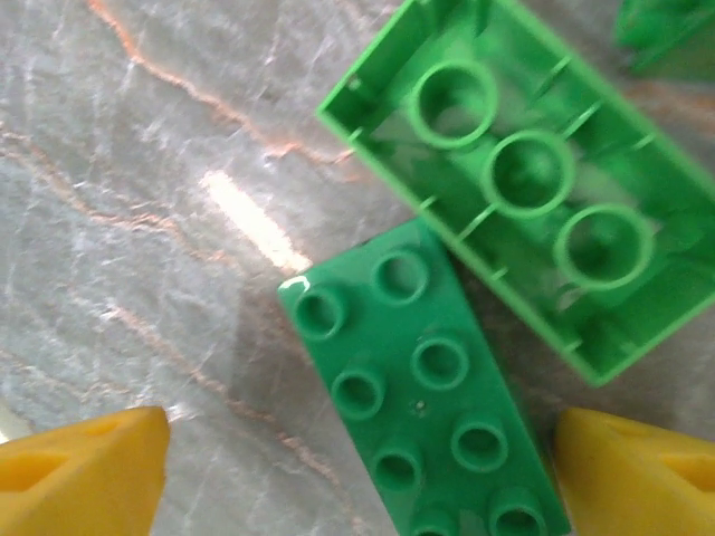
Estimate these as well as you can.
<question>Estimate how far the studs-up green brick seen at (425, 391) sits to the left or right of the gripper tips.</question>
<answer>Right: 0.4 in</answer>
